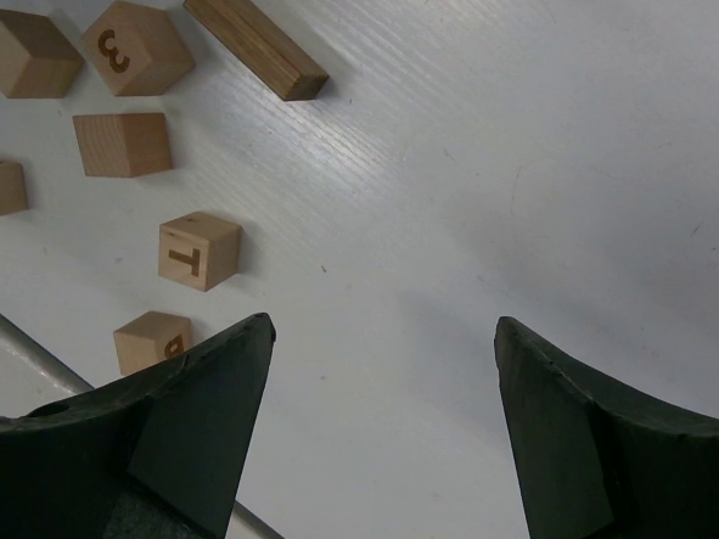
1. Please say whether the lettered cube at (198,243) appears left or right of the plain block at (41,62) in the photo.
right
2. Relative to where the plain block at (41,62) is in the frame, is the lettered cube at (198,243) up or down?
down
